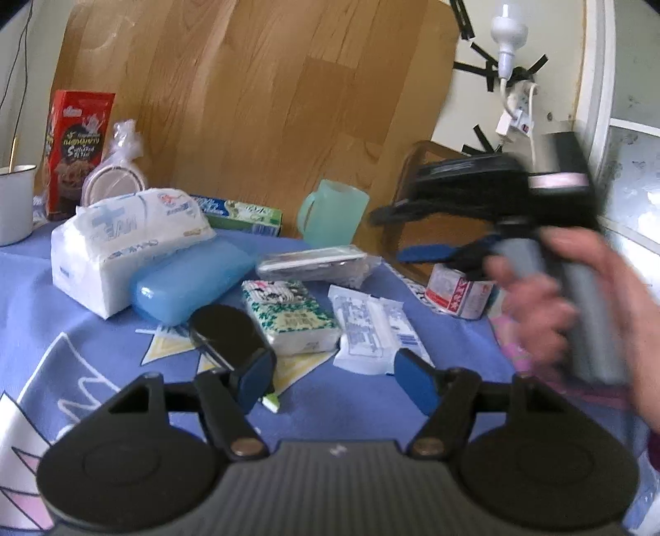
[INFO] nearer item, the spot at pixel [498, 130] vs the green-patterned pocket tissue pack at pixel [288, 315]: green-patterned pocket tissue pack at pixel [288, 315]
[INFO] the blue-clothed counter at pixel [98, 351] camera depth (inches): 5.8
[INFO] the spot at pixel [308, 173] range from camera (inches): 19.9
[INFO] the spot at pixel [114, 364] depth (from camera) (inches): 5.7
